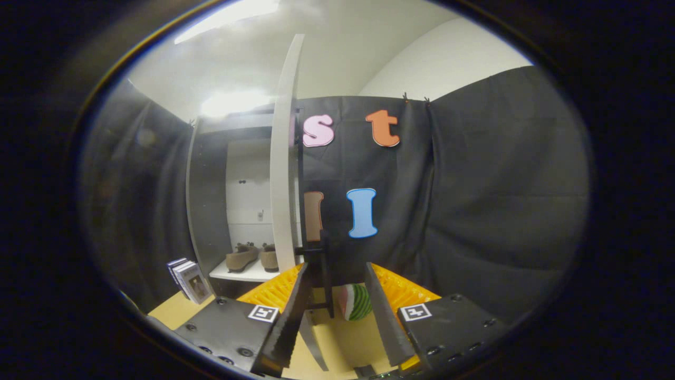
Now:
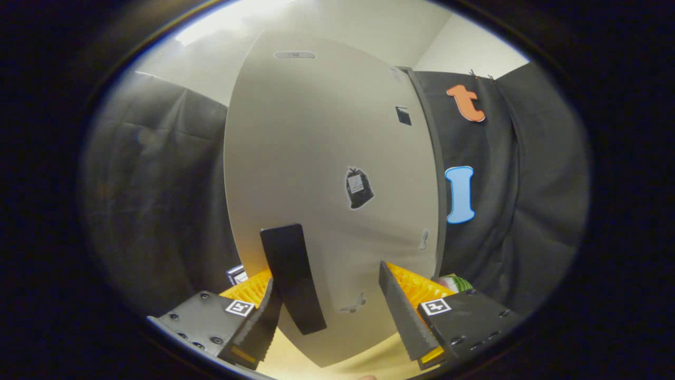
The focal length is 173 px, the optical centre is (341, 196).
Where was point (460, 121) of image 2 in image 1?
[371, 147]
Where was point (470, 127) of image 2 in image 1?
[380, 152]
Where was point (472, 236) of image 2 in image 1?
[375, 250]
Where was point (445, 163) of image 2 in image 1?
[347, 185]
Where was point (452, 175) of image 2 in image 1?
[353, 196]
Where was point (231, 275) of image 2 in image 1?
[170, 267]
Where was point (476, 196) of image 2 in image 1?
[379, 215]
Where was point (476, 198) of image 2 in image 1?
[379, 216]
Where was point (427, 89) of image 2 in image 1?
[347, 115]
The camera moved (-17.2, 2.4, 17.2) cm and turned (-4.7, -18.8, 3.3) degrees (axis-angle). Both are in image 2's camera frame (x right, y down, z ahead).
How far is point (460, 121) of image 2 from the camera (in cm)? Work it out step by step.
Match in image 1: (371, 147)
Lens distortion: too large to triangulate
Depth ≈ 65.7 cm
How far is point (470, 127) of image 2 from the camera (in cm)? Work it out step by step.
Match in image 1: (380, 152)
Lens distortion: too large to triangulate
Depth ≈ 64.4 cm
